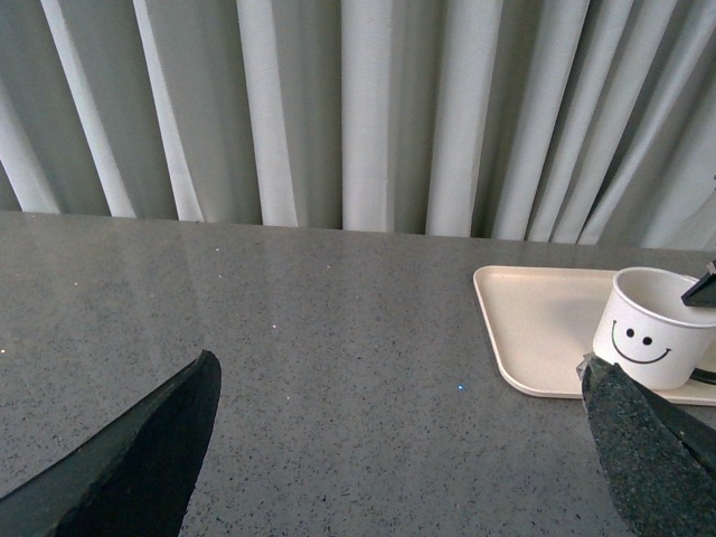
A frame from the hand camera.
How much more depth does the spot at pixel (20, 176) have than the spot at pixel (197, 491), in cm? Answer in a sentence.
The spot at pixel (20, 176) is farther by 38.4 cm.
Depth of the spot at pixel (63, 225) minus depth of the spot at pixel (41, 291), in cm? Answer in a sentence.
The spot at pixel (63, 225) is farther by 15.9 cm.
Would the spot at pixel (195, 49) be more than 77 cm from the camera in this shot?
Nope.
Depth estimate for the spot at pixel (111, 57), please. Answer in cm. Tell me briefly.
60.7 cm, roughly.
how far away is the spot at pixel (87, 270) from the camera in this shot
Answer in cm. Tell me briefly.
Roughly 59.8 cm from the viewpoint.
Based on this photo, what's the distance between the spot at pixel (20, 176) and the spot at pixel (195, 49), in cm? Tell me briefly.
Estimated: 37.8 cm.
